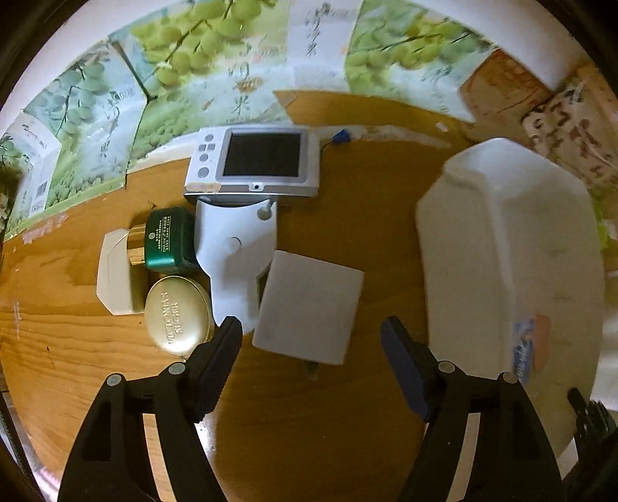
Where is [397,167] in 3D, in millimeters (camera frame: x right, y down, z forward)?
(74, -77, 181)

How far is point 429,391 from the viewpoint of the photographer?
0.063 metres

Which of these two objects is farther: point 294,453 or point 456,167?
point 294,453

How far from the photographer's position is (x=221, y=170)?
0.140 m

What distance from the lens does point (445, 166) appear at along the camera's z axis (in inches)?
4.63

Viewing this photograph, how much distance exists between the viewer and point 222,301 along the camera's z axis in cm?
13.5

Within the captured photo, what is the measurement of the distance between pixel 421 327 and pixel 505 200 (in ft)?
0.373

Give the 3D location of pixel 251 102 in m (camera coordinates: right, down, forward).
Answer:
(-0.053, -0.141, 0.177)

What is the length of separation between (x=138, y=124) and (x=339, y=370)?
289 mm

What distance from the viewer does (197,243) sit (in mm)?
137

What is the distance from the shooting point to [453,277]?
0.124m

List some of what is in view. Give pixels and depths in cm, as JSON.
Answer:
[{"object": "dark screen", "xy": [254, 162], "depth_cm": 14.2}, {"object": "gold oval tin", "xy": [178, 315], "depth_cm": 12.6}, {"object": "white square box", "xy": [309, 304], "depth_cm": 12.8}, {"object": "white bin", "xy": [502, 251], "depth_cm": 8.1}, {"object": "white cap", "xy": [115, 278], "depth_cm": 12.2}, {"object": "green jar", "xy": [169, 239], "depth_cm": 11.7}]

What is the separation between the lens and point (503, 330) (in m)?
0.078

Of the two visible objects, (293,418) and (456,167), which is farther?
(293,418)

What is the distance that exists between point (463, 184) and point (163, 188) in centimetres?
20.8

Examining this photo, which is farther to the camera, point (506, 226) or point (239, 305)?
point (239, 305)

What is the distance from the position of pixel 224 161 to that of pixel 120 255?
0.316ft

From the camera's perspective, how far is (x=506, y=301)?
78 mm
